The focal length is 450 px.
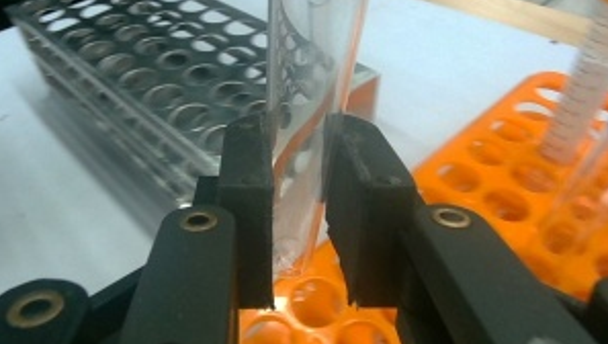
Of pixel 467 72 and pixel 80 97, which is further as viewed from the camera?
pixel 467 72

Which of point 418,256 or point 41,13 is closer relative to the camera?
point 418,256

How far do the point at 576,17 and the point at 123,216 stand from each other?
45.4 centimetres

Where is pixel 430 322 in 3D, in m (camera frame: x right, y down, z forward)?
(0.020, 0.024, 0.075)

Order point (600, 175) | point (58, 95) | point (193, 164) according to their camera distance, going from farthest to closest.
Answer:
point (58, 95), point (193, 164), point (600, 175)

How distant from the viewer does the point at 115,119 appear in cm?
24.3

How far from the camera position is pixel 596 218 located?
14.9cm

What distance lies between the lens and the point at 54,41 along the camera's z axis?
255 millimetres

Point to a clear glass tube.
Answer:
[314,66]

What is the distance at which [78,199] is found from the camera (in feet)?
0.856

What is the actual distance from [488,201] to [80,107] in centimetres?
25.0

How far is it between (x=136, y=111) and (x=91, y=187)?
9.0cm

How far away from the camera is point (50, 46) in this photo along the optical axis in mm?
258

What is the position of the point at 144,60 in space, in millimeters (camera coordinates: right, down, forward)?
(-86, -60, 232)

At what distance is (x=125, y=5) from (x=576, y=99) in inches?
10.16

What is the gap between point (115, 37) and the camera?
0.250 m

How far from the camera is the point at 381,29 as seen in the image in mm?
401

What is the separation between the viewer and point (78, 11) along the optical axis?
0.278m
